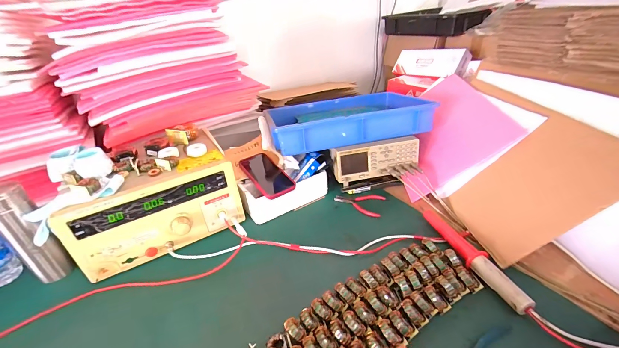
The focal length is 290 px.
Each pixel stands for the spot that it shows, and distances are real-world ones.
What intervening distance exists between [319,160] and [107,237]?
0.469m

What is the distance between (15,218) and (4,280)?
185 millimetres

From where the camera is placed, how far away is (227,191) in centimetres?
62.2

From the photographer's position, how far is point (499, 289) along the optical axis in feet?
1.488

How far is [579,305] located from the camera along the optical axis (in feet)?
1.464

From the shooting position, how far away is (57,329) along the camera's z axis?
1.527 feet

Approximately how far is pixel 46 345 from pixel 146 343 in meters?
0.154

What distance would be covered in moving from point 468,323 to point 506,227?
455 millimetres

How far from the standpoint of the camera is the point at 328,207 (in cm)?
71.4

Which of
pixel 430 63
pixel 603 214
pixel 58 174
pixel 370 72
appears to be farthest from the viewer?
pixel 370 72

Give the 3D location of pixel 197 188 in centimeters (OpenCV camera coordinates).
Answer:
(-22.8, 2.9, 58.2)

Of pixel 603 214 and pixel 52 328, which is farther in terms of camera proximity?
pixel 603 214

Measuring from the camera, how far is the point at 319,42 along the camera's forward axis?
4.549 feet

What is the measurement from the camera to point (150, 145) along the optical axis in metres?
0.638

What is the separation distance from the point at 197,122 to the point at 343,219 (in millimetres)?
477

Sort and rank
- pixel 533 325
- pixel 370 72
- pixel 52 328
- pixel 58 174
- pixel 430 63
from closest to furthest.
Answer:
pixel 533 325
pixel 52 328
pixel 58 174
pixel 430 63
pixel 370 72

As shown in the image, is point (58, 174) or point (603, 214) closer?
point (58, 174)

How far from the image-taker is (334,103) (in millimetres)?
902

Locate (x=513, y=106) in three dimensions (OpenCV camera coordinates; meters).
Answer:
(0.461, -0.154, 0.646)

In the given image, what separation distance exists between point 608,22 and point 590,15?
0.032 metres

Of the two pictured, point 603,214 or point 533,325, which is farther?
point 603,214

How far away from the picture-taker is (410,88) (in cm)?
100.8

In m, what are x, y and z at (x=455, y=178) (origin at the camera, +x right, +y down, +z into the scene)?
(0.333, 0.010, 0.650)
